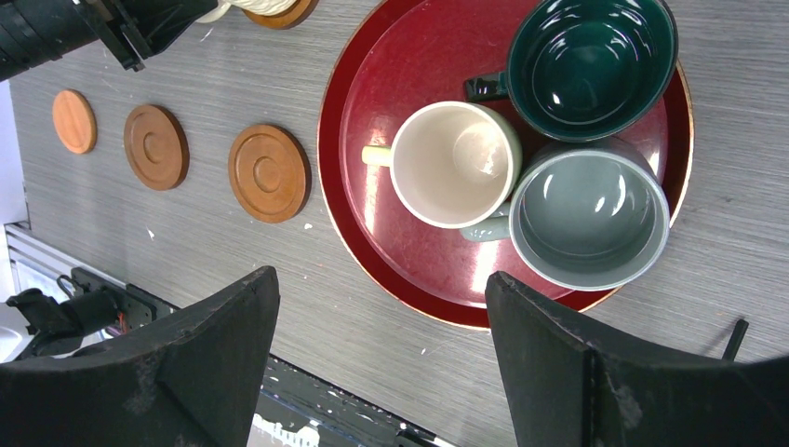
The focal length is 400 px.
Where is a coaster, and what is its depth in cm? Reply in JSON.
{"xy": [154, 139], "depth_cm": 51.2}
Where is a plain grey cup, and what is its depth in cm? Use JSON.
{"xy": [587, 221], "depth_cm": 32.0}
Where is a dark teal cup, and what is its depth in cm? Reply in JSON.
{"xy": [584, 79], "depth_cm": 29.6}
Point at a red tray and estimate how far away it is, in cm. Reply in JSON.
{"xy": [425, 44], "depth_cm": 34.6}
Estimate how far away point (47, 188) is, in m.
0.662
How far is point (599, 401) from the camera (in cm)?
7.0
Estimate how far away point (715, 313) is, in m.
0.307
